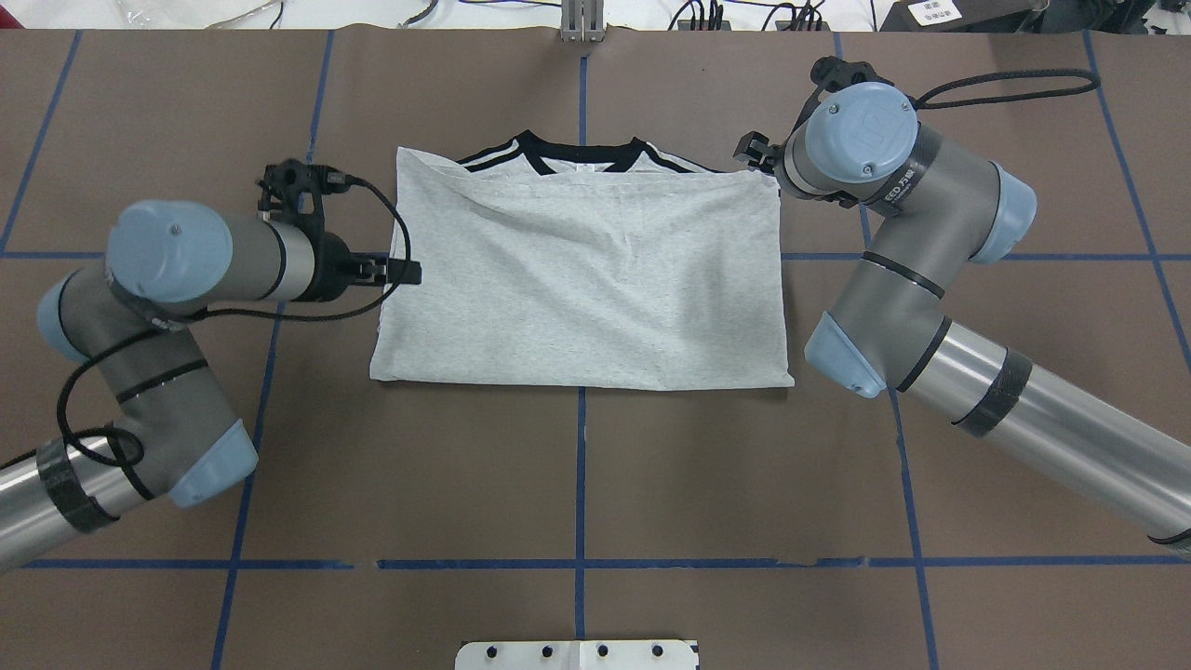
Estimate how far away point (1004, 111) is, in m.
0.990
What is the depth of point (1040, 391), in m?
0.508
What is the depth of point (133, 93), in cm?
98.4
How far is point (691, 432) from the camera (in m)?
0.815
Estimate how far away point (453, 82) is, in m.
1.000
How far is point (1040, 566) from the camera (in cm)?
76.1
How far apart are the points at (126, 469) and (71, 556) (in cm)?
35.4
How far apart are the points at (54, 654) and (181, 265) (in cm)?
54.0
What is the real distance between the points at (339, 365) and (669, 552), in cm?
47.7
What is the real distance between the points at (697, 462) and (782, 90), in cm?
59.3
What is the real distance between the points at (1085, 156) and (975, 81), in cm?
19.4
